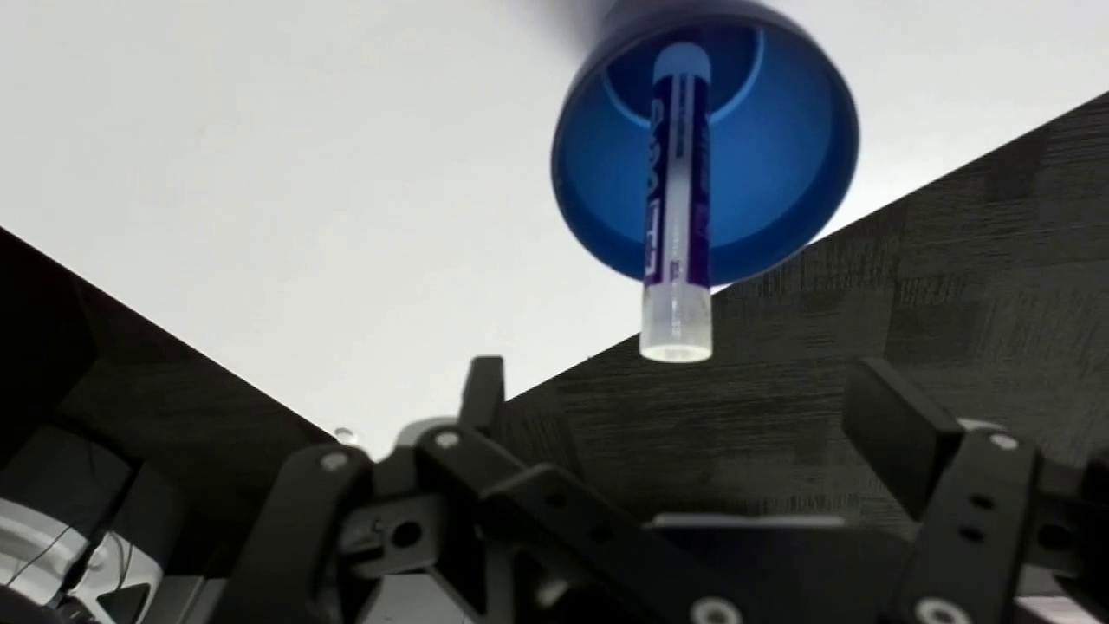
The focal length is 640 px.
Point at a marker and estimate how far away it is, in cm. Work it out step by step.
Position in the image: (678, 198)
Edge pixels: (647, 203), (709, 203)
Size in the image = 709 - 647 = 62 px
True size: about 1.7 cm
Depth = focal length * true size / size in the image = 640 * 1.7 / 62 = 17.5 cm
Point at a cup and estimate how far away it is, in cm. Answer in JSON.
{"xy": [775, 181], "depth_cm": 18.6}
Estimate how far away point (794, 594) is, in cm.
8.3
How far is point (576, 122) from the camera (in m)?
0.19
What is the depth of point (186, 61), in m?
0.24
